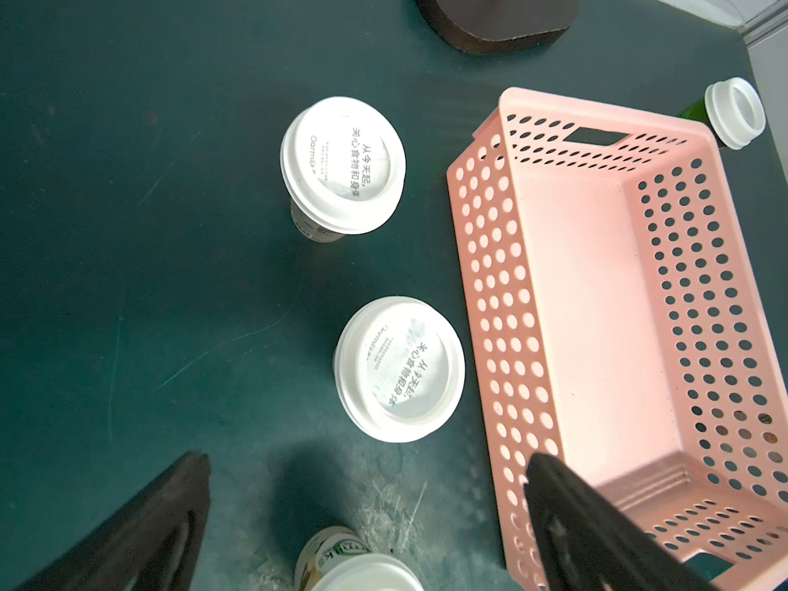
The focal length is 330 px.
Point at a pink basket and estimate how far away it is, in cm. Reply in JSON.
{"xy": [628, 372], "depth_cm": 32.6}
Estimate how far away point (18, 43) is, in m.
0.204
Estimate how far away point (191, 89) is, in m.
0.234
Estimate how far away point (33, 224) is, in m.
0.191
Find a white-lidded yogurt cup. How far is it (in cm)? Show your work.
Location: (343, 165)
Endpoints: (328, 98), (358, 233)
Size in the image = √((358 − 328)² + (233 − 98)²) = 138 px
True size ≈ 7.3 cm
Depth = focal length × true size / size in the image = 330 × 7.3 / 138 = 17.5 cm
